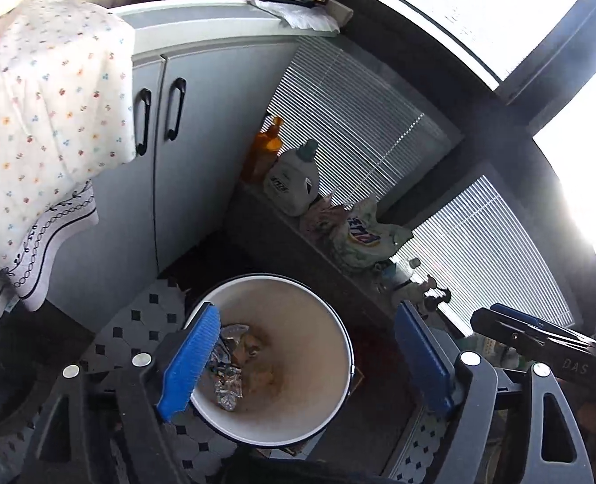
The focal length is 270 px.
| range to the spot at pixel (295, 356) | 51 cm |
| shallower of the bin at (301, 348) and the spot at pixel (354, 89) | the bin at (301, 348) |
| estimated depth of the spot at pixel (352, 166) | 77 cm |
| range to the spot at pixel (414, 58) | 49 cm |
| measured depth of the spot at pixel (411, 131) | 61 cm |
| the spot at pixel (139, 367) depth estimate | 7 cm |
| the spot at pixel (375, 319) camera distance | 91 cm |
